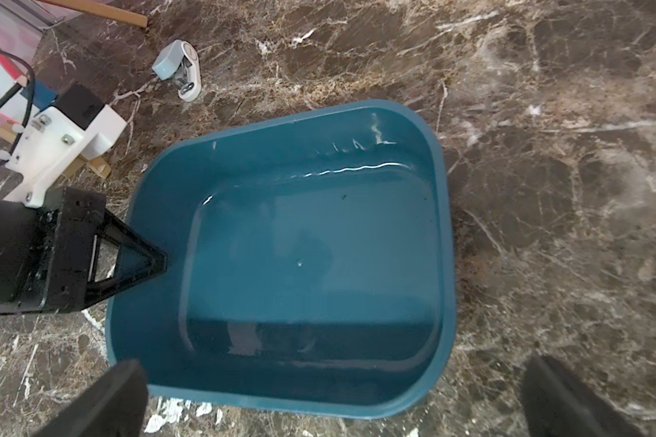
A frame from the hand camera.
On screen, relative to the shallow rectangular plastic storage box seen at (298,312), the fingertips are lower.
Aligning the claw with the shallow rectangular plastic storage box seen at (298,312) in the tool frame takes 23 mm left and 135 mm down.
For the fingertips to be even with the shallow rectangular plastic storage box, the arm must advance 151 mm.
